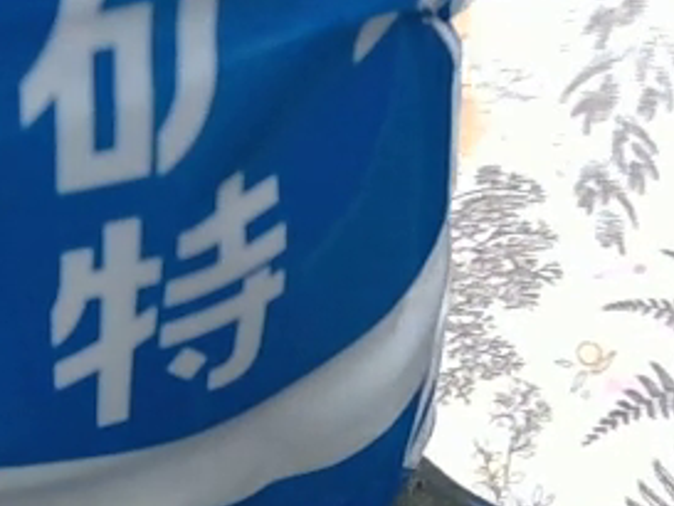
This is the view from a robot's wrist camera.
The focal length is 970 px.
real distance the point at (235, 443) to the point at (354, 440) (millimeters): 11
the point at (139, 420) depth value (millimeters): 58
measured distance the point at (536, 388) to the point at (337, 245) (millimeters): 251
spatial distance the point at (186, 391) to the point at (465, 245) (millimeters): 260
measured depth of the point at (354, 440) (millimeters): 71
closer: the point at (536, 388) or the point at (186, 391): point at (186, 391)
